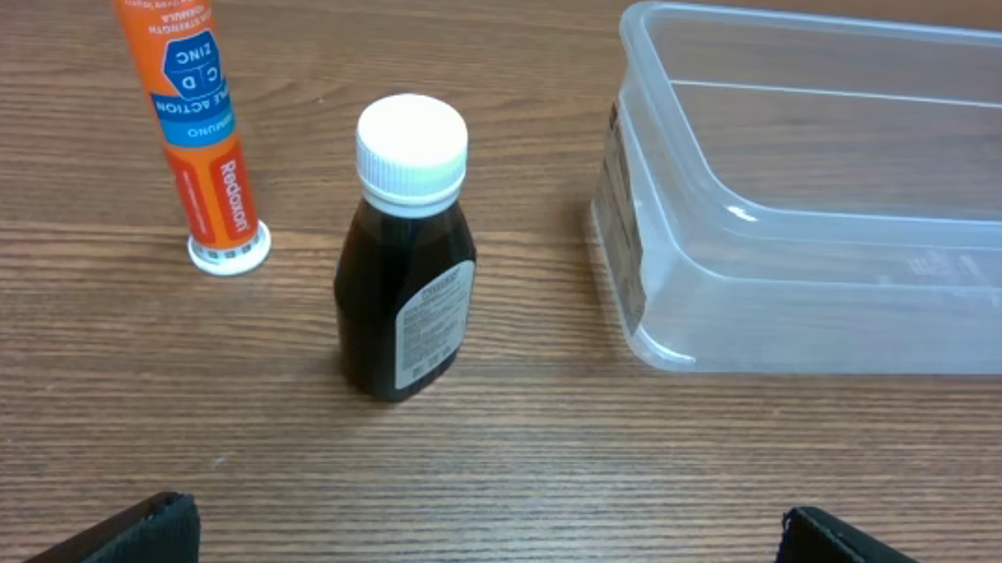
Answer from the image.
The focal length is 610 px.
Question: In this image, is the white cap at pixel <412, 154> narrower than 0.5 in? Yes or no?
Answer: No

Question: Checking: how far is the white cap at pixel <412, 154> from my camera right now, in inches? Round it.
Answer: 6 in

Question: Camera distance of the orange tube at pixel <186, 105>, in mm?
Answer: 199 mm

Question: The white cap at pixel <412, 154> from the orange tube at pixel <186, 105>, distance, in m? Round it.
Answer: 0.10 m

